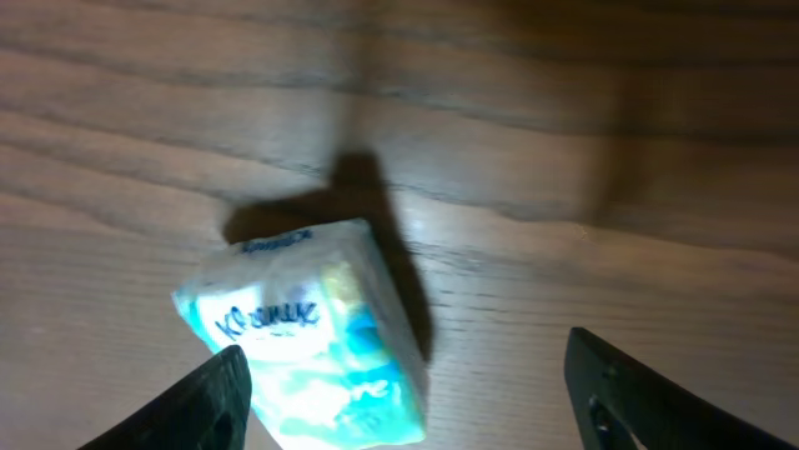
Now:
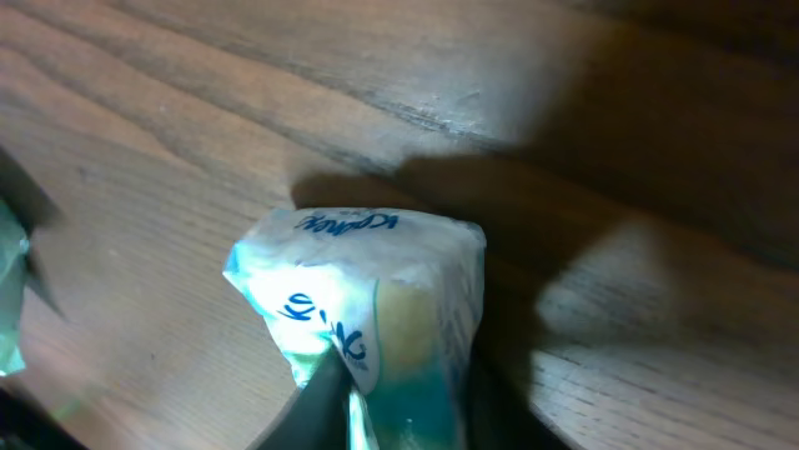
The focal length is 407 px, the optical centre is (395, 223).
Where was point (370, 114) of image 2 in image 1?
[280, 173]
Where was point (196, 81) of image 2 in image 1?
[130, 167]
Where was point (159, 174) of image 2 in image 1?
[93, 245]
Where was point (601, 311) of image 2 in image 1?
[453, 268]
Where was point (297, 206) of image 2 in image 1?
[230, 244]
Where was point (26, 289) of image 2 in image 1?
out of view
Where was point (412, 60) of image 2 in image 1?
[304, 136]
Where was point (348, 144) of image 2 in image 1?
[268, 195]
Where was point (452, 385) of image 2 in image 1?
moved
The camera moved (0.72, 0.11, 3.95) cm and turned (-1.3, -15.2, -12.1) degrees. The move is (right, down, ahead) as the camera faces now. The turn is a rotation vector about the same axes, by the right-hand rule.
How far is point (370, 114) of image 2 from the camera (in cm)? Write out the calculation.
Match in image 1: (280, 173)
Lens distortion: small
Without the rotation = (280, 173) rotated by (1.3, 15.2, 12.1) degrees = (403, 154)
Disparity in y = 154 - 114 = 40 px
Pixels from centre = 154 - 223 = -69 px
Depth = (focal length * move down - pixels from centre * move ahead) / disparity = (407 * 0.11 - (-69) * 3.95) / 40 = (44.77 - (-272.55)) / 40 = 317.32 / 40 = 7.9 cm
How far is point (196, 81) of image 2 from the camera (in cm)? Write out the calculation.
Match in image 1: (130, 167)
Lens distortion: small
Without the rotation = (130, 167) rotated by (1.3, 15.2, 12.1) degrees = (278, 127)
Disparity in x = 278 - 196 = 82 px
Pixels from centre = 278 - 395 = -117 px
Depth = (focal length * move right - pixels from centre * move ahead) / disparity = (407 * 0.72 - (-117) * 3.95) / 82 = (293.04 - (-462.15)) / 82 = 755.19 / 82 = 9.2 cm
